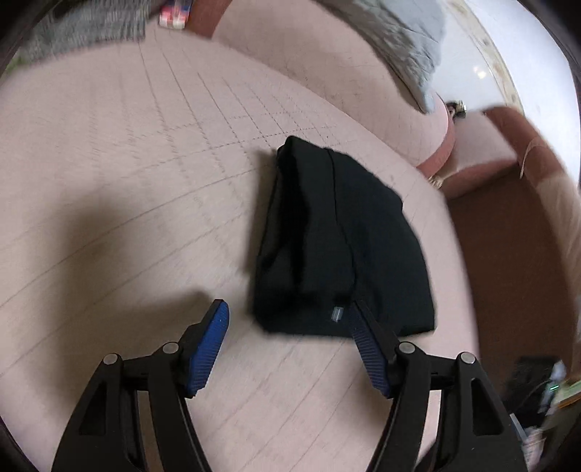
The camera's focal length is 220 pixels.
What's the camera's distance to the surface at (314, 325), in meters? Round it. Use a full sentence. From where the picture was taken, the surface at (314, 325) is about 0.15 meters away.
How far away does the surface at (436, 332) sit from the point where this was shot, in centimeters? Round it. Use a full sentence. Along the camera's viewing axis, the surface at (436, 332) is 28 centimeters out.
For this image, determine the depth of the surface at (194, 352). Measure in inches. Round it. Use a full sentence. From where the picture was taken, the surface at (194, 352) is about 3 inches away.
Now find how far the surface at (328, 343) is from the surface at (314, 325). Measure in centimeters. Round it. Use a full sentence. Between the surface at (314, 325) and the surface at (328, 343), the distance is 3 centimeters.
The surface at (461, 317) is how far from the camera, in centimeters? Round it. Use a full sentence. The z-distance from the camera to the surface at (461, 317) is 37 centimeters.
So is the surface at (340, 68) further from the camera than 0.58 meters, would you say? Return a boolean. False
